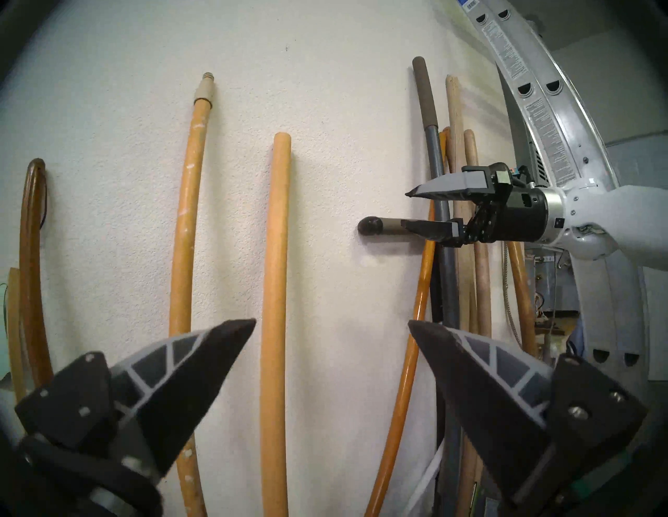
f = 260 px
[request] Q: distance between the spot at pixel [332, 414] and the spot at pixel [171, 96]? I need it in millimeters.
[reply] 626 millimetres
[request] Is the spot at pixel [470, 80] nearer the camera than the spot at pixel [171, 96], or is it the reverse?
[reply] The spot at pixel [171, 96]
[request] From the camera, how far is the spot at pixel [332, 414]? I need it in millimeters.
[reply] 463 millimetres
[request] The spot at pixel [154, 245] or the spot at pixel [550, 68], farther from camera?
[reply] The spot at pixel [550, 68]
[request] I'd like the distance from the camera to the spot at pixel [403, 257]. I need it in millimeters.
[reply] 571 millimetres
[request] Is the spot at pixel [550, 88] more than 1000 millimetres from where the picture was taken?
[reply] No
